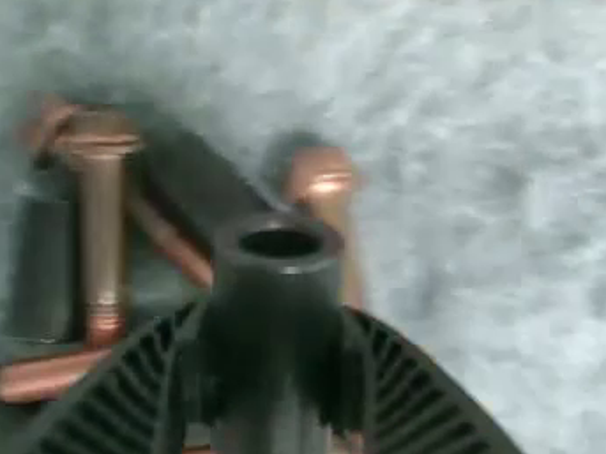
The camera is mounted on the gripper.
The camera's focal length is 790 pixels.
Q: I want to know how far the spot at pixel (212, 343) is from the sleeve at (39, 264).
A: Approximately 9.3 centimetres.
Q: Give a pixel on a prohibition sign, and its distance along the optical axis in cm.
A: I don't see the prohibition sign anywhere in the frame.
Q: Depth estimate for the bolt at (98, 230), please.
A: Close to 19.5 centimetres.
